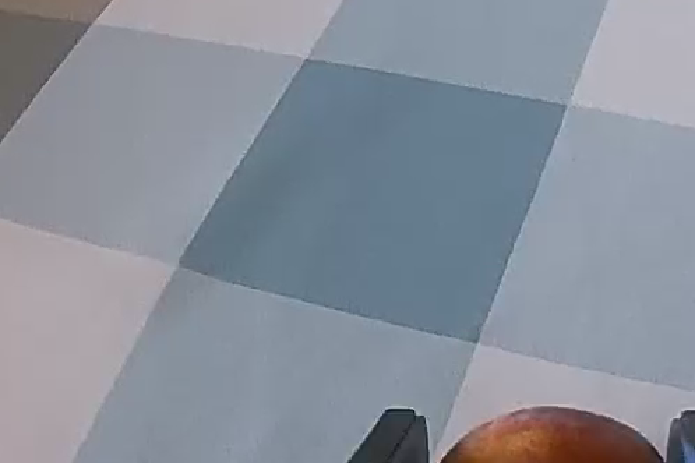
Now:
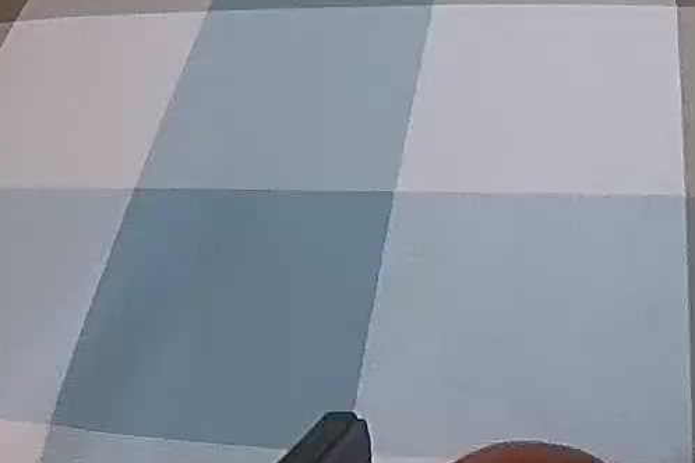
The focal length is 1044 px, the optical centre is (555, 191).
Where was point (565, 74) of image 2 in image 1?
out of view
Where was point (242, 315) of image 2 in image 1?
[393, 195]
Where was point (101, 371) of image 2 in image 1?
[239, 224]
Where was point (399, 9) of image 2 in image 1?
out of view
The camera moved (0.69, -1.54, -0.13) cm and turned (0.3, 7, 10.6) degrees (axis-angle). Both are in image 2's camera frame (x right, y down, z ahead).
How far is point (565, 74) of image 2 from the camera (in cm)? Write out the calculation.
Match in image 1: out of view, so can't triangulate
Depth by eye ≈ 25.2 cm
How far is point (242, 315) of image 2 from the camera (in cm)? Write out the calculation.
Match in image 1: (393, 195)
Lens distortion: too large to triangulate
Depth by eye ≈ 20.9 cm
